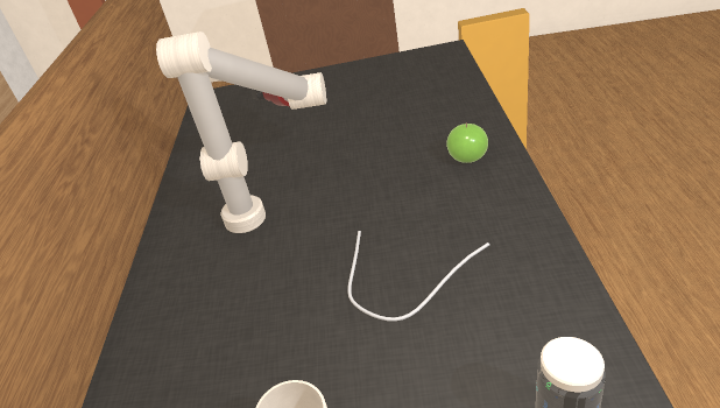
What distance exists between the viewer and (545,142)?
265.8cm

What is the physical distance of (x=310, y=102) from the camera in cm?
110.4

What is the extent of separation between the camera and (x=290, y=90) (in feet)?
3.469

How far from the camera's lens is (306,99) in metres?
1.098

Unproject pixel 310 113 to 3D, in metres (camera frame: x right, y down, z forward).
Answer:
(-0.125, -0.227, 1.409)

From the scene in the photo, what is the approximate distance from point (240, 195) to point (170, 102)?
1.720 feet

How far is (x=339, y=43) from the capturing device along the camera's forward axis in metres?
1.704

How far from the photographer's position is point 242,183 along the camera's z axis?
1045mm

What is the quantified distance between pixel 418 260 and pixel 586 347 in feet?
1.174

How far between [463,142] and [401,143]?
175 millimetres

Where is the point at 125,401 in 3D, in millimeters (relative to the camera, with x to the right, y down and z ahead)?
(-348, 293, 819)

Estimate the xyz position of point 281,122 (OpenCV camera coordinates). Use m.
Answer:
(-0.197, -0.202, 1.396)

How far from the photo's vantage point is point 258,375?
0.822 meters

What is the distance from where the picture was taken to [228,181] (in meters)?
1.022

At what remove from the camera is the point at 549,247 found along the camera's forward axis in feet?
3.070
